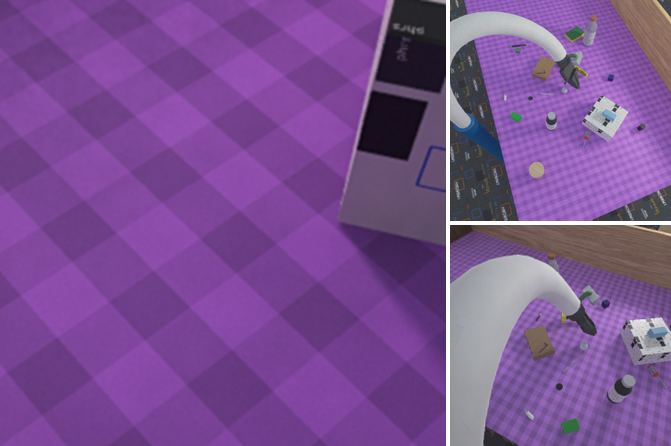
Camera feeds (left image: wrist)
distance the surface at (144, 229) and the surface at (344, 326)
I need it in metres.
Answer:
0.066
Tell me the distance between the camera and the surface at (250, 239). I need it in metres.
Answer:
0.236
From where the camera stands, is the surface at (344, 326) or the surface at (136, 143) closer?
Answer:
surface at (344, 326)
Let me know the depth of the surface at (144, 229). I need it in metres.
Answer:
0.237
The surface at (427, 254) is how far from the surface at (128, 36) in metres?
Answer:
0.133
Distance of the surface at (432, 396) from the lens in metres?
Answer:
0.207
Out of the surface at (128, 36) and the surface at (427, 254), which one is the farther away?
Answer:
surface at (128, 36)
